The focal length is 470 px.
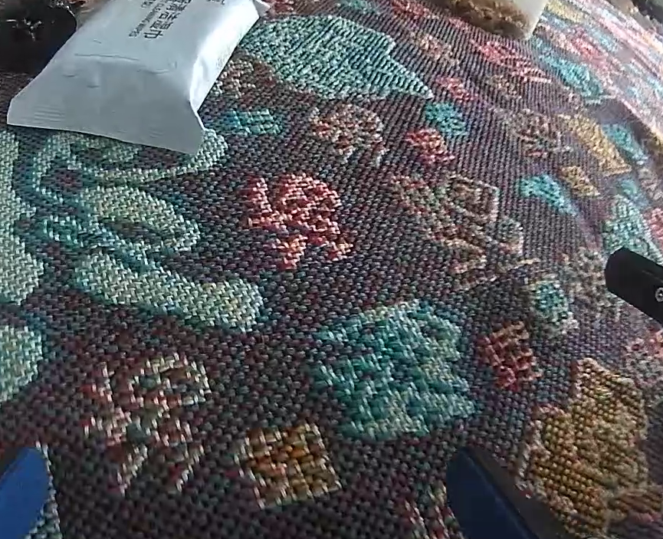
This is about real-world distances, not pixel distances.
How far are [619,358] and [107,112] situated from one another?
0.749 feet

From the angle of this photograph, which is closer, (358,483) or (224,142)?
(358,483)

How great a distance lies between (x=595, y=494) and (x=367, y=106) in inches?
7.41

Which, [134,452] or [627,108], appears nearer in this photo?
[134,452]

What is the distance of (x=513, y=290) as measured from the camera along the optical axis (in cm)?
17.0

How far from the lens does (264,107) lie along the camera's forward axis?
20.0 cm

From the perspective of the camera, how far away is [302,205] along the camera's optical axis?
170 mm

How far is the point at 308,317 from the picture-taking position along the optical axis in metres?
0.14

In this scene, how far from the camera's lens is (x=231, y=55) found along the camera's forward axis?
8.71 inches

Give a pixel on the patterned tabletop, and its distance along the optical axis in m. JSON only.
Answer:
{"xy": [315, 261], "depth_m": 0.157}

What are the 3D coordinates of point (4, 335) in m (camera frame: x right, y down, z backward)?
(-0.096, 0.018, -0.114)

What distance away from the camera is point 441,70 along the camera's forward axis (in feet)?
0.85

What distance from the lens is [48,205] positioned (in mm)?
146

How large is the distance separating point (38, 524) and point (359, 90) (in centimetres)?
22.3

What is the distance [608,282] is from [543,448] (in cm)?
8.1

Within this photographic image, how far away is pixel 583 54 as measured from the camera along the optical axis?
0.38 m

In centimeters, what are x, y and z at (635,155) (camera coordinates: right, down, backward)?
(21.5, -8.2, -27.4)

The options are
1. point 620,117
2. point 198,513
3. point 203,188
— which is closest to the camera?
point 198,513
